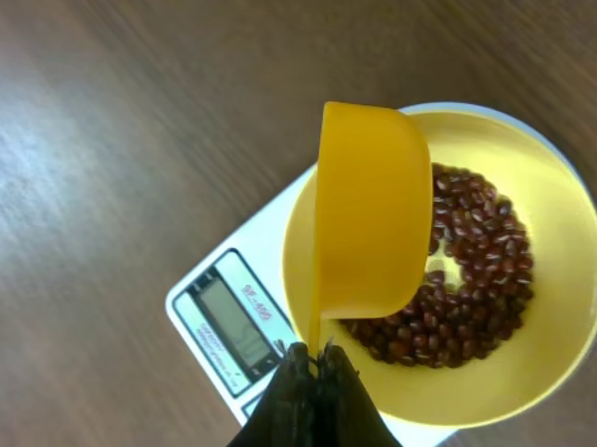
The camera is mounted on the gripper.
As seen by the hand camera, should the hand move up or down to line up on the small pale yellow bowl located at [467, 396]? down
Depth of the scale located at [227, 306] from the viewer? roughly 0.243 m
Compute the x-y correction (tool frame, no approach) needed to point the gripper at the scoop located at [373, 165]. right 0.013 m and up 0.037 m
The gripper must shift which way to line up with the small pale yellow bowl, left or right? right
Quick one: lateral offset from the jaws to the scale? left 0.055 m
